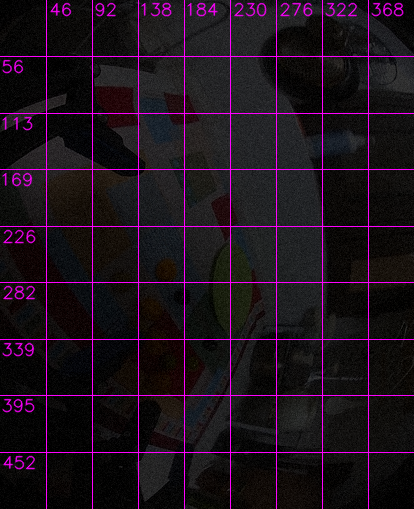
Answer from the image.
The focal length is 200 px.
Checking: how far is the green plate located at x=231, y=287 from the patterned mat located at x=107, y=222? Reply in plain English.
About 34.9 cm, straight-line.
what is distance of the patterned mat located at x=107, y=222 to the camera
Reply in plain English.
The patterned mat located at x=107, y=222 sits about 22.9 cm away.
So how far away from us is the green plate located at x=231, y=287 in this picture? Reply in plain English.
Its depth is about 48.5 cm.
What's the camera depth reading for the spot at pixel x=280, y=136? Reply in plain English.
The camera is 36.7 cm from the spot at pixel x=280, y=136.
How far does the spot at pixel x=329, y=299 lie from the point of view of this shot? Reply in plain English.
Close to 59.4 cm.
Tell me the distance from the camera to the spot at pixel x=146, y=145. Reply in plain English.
Looks like 29.1 cm.
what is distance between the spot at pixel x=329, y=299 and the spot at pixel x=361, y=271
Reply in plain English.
I get 16.7 cm.
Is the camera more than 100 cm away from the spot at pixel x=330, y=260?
no
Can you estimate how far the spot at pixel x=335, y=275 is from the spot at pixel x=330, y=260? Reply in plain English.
Somewhere around 6.2 cm.
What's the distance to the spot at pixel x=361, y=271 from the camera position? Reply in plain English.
Depth: 49.0 cm.
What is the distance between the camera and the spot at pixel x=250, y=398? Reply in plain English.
Roughly 58.6 cm.
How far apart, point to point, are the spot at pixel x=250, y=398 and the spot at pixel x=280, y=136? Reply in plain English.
It comes to 86.8 cm.
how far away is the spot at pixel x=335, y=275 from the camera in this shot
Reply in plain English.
Roughly 53.8 cm.
